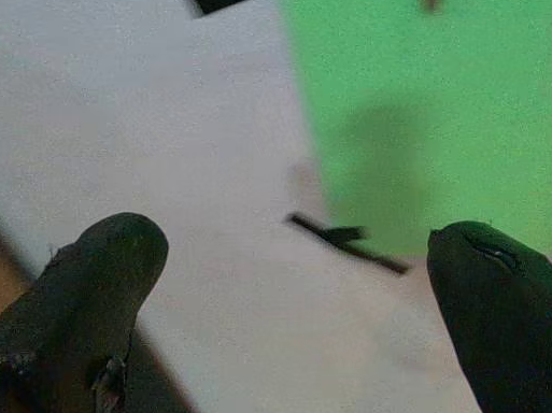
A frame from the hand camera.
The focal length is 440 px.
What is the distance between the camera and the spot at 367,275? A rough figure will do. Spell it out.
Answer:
Forty-three centimetres
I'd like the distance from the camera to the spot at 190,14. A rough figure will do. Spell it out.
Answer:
Thirty-one centimetres
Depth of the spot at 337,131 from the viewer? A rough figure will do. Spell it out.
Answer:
Thirty-four centimetres
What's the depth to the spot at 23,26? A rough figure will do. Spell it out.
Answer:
Thirty-five centimetres
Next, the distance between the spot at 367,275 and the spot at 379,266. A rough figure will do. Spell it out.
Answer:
Two centimetres
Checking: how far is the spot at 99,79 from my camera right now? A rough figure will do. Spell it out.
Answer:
Thirty-six centimetres
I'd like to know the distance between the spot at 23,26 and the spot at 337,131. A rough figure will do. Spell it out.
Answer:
Twenty-seven centimetres
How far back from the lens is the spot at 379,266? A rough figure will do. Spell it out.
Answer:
Forty-one centimetres
